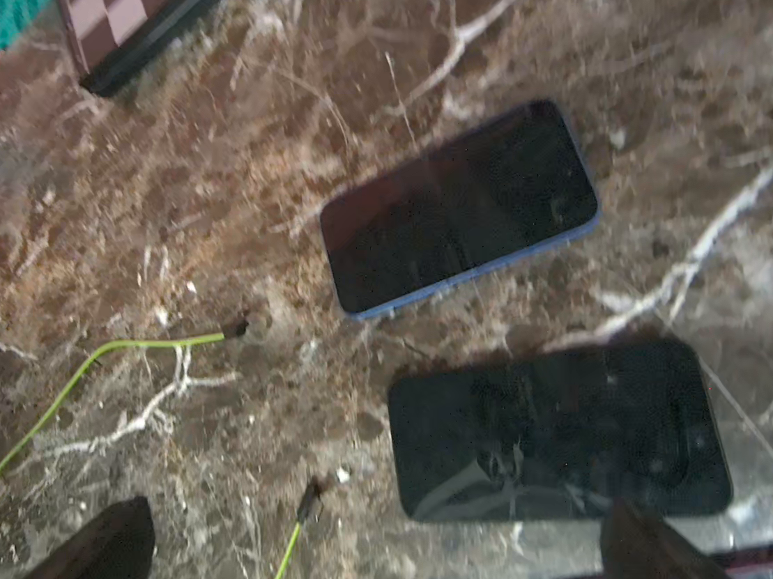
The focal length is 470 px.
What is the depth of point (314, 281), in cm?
29.1
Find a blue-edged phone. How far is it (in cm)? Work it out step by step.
Location: (497, 196)
Opposite edges: (329, 259), (580, 158)
Apparent span = sqrt((580 - 329)^2 + (259 - 158)^2) = 271 px
Physical span: about 14.6 cm
Distance from the camera = focal length * physical span / apparent span = 470 * 14.6 / 271 = 25.3 cm
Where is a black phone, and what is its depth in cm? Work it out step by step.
Location: (543, 437)
Opposite edges: (395, 463), (714, 422)
Apparent span = sqrt((714 - 395)^2 + (463 - 422)^2) = 322 px
Physical span: about 14.7 cm
Distance from the camera = focal length * physical span / apparent span = 470 * 14.7 / 322 = 21.5 cm
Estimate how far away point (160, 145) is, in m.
0.359
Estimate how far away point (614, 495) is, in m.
0.210
